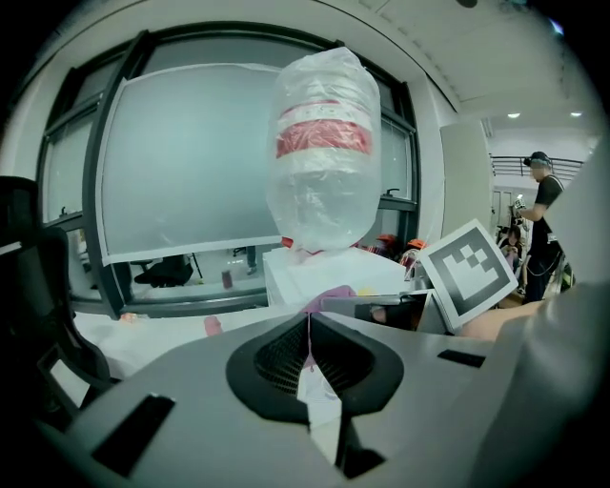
The distance from the camera to the spot at pixel (254, 216) minus the distance to the dispenser near (325, 276) comes out to 53.9 cm.
In camera coordinates, the spot at pixel (321, 158) has a depth of 21.7 cm.
Taking depth into account, the dispenser near (325, 276) and the spot at pixel (321, 158) are 20.3 cm apart.
The distance separating the spot at pixel (274, 162) and the spot at pixel (379, 205) is roughly 104.4 cm.
A straight line from the spot at pixel (363, 188) to the spot at pixel (254, 216) would be 68.0 cm long.
The spot at pixel (363, 188) appears at a camera distance of 24.8 cm.
The spot at pixel (360, 283) lies at a distance from the spot at pixel (303, 301) of about 10.8 cm.
The distance between the camera and the spot at pixel (379, 205) comes out to 106.3 cm.
